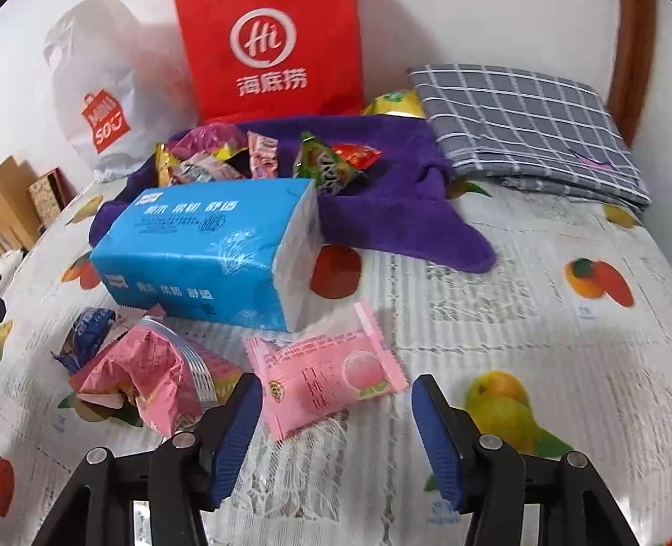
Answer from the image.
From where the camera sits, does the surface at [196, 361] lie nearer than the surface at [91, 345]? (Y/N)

Y

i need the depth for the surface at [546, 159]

~27.6 cm

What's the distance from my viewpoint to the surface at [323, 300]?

~20.0 cm

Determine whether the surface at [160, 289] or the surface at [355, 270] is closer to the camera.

the surface at [160, 289]

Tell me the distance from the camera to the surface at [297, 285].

~18.6 cm

